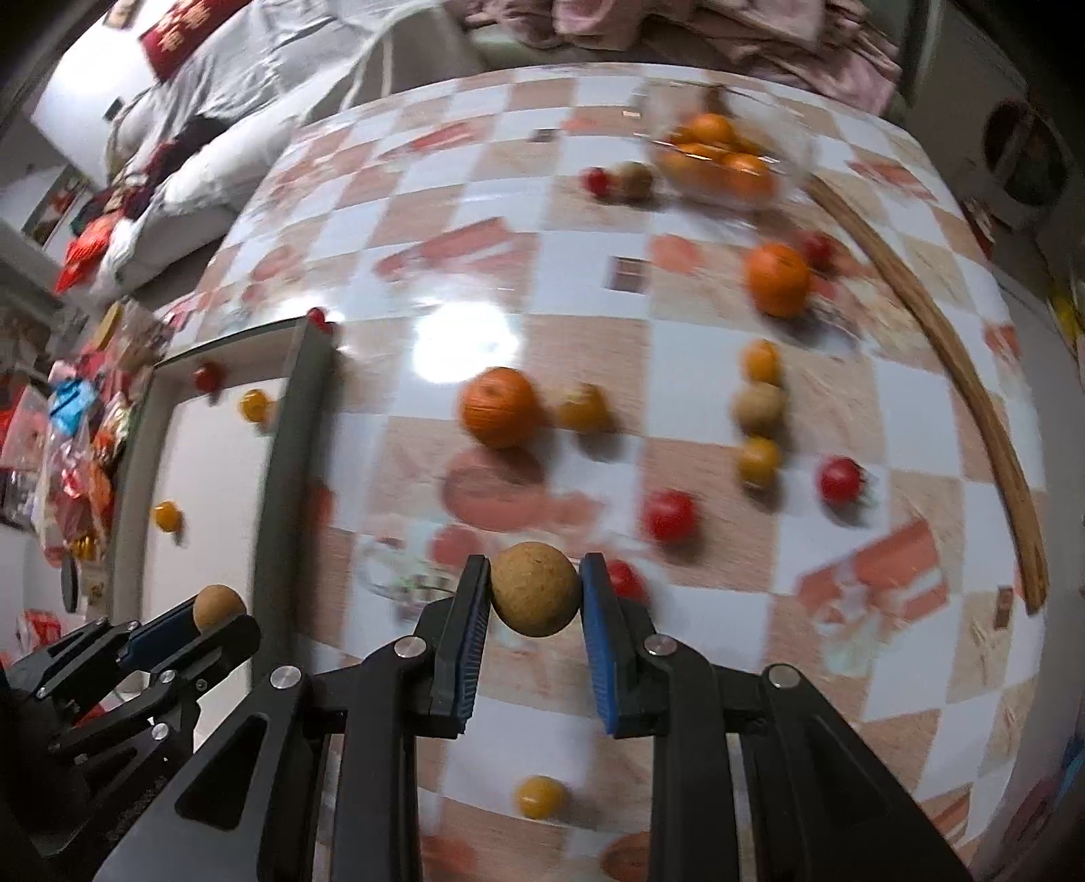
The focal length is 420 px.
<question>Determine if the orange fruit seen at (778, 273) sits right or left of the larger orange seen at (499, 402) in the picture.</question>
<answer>right</answer>
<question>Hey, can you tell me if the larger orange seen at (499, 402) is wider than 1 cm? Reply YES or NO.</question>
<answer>YES</answer>
